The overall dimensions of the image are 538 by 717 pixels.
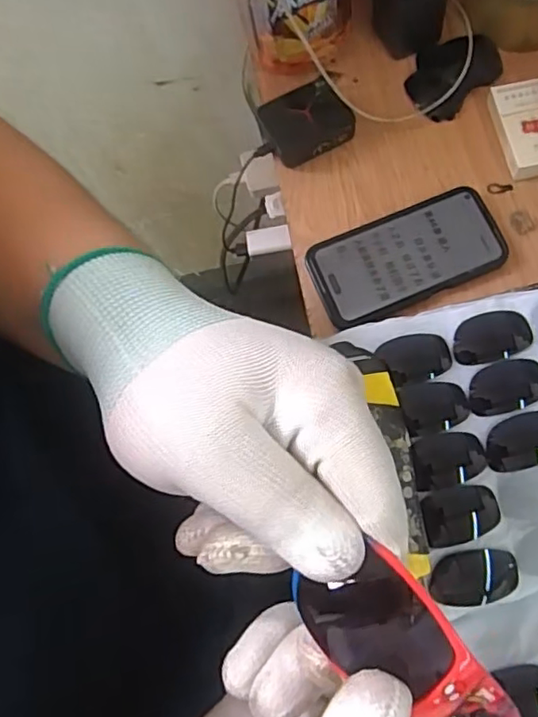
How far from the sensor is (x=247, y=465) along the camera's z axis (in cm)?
18.6

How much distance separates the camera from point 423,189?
1.744 ft

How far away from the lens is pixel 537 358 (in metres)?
0.389

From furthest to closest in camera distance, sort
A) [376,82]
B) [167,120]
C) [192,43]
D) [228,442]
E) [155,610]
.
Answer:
[167,120] > [192,43] > [376,82] > [155,610] > [228,442]

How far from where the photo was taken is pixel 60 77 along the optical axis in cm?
70.7

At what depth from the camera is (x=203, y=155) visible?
85.7 centimetres

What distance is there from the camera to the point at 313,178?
549 mm

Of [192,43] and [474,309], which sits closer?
[474,309]

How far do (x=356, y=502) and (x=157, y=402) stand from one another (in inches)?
2.73

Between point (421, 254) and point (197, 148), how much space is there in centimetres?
45.3

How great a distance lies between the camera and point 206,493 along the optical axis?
0.622 ft

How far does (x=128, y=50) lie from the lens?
0.675 metres

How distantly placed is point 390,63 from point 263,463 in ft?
1.682

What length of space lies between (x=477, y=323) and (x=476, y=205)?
142 millimetres

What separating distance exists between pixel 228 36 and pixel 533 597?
2.037 ft

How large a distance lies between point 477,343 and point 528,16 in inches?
13.44

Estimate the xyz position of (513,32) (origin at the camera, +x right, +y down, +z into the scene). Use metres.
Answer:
(0.240, -0.320, 0.545)

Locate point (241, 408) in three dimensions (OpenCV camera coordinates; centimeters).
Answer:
(-0.7, 1.4, 19.0)

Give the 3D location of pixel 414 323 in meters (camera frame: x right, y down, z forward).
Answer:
(0.100, -0.025, 0.400)

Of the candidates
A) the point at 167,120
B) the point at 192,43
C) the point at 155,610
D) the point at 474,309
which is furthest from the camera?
the point at 167,120

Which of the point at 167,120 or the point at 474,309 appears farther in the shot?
the point at 167,120

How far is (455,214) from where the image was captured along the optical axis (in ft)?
1.670

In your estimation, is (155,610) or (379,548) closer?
(379,548)
